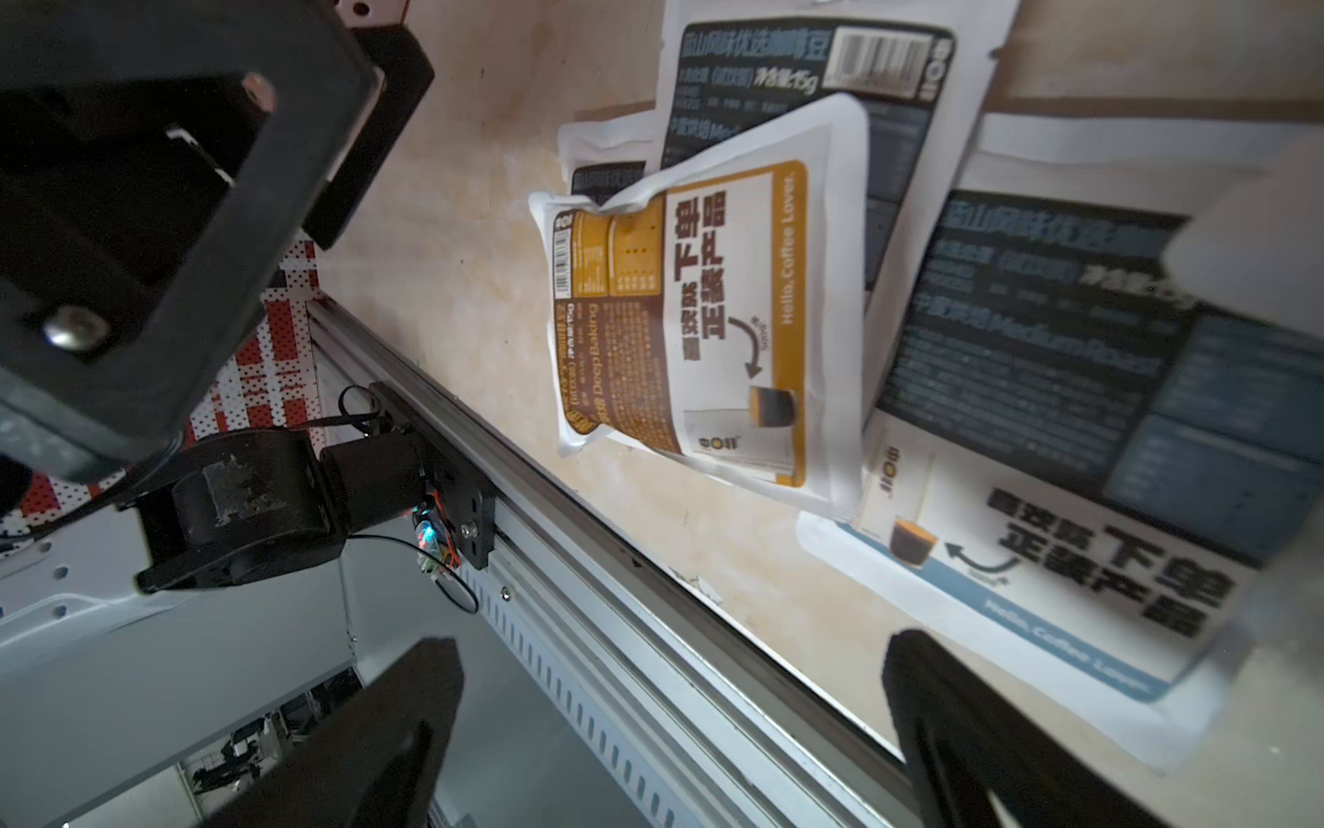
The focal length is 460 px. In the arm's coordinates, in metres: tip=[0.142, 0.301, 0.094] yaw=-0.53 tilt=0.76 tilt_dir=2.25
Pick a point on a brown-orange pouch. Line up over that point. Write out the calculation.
Brown-orange pouch: at (716, 323)
Where the gripper would land: (835, 525)
Offset right in the picture ≈ -0.026 m
Offset up in the picture ≈ 0.064 m
Picture right, in the arm's axes = (cos(yaw), sin(yaw)) = (cos(-0.53), sin(-0.53)) = (0.863, -0.506)
Picture up, in the arm's axes = (-sin(yaw), cos(yaw)) = (0.506, 0.863)
Move = offset right × picture right + offset up × picture up = -0.026 × (0.863, -0.506) + 0.064 × (0.506, 0.863) = (0.010, 0.068) m
Goal = tip + move = (0.142, 0.301) + (0.010, 0.068) = (0.152, 0.369) m
Distance to move = √(0.010² + 0.068²) = 0.069 m
Lined up before moving (within 0.02 m)? 0.069 ≥ 0.02, so no
